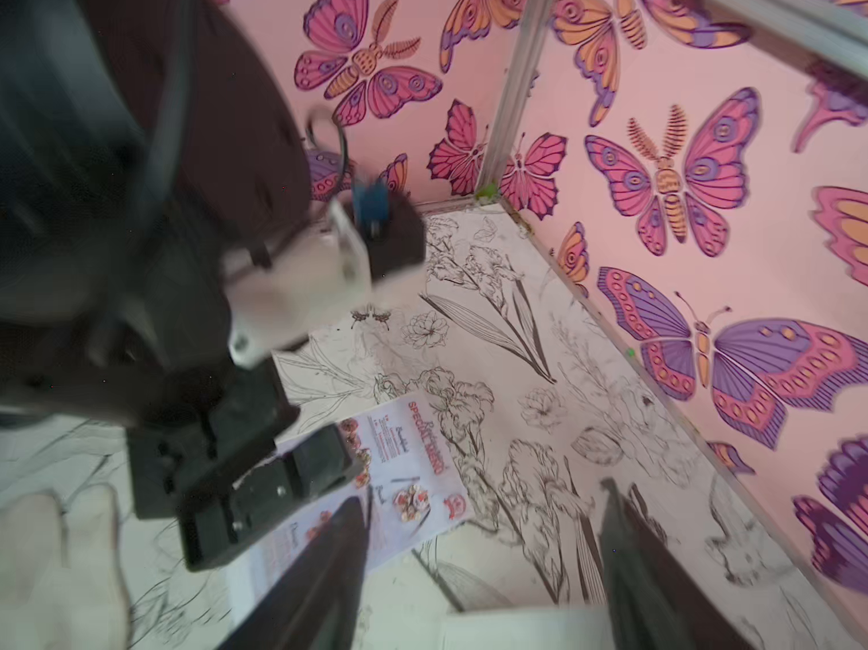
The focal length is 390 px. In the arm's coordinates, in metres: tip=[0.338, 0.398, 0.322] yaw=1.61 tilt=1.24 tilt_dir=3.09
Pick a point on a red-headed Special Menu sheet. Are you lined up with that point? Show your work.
Red-headed Special Menu sheet: at (397, 468)
Going straight down, the gripper lands at: (386, 644)
Offset right in the image ≈ -0.013 m, ignoring height (the point only appears right of the landing spot because of the viewpoint)
Offset up in the image ≈ 0.132 m
Image right, in the arm's axes = (cos(yaw), sin(yaw)) = (cos(1.61), sin(1.61)) = (-0.039, 0.999)
Image up, in the arm's axes = (-sin(yaw), cos(yaw)) = (-0.999, -0.039)
Move = offset right × image right + offset up × image up = -0.013 × (-0.039, 0.999) + 0.132 × (-0.999, -0.039) = (-0.131, -0.018) m
Target = tip + move = (0.338, 0.398) + (-0.131, -0.018) = (0.207, 0.380) m
Distance to move = √((-0.131)² + (-0.018)²) = 0.132 m
Lined up (within 0.02 m)? 0.132 ≥ 0.02, so no
